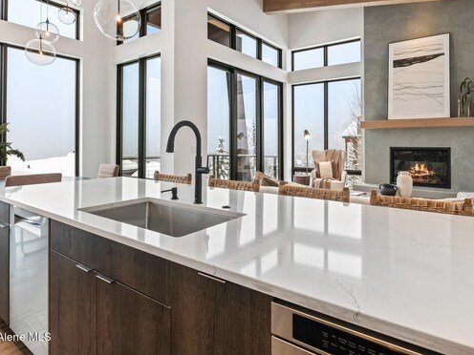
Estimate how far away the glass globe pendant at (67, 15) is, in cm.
331.4
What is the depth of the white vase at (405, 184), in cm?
333.2
